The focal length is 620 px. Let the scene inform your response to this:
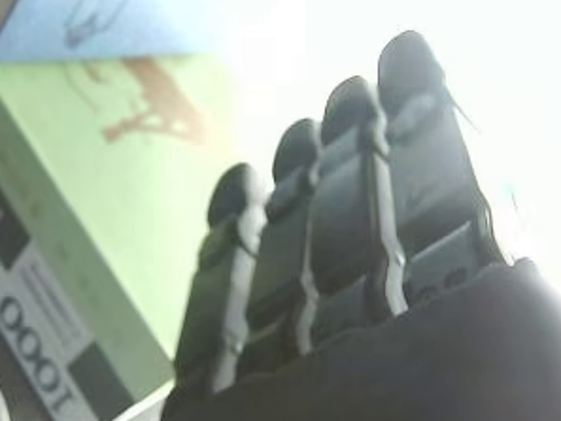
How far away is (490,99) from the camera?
265 mm

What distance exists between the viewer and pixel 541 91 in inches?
10.11

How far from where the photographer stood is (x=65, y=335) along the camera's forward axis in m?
0.185

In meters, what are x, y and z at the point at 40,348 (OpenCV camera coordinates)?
(-0.077, 0.044, 0.190)

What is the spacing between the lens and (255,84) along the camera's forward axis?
0.309 metres

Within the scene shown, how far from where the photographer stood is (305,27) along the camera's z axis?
0.309 m

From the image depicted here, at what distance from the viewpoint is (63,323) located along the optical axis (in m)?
0.186

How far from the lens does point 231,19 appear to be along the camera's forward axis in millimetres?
288

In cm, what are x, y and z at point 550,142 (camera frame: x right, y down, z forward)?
(10.5, -2.6, 25.6)

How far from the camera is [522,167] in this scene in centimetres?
25.8

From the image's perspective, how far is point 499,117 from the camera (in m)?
0.263

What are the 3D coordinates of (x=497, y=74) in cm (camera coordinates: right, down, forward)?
(8.7, -5.4, 26.5)
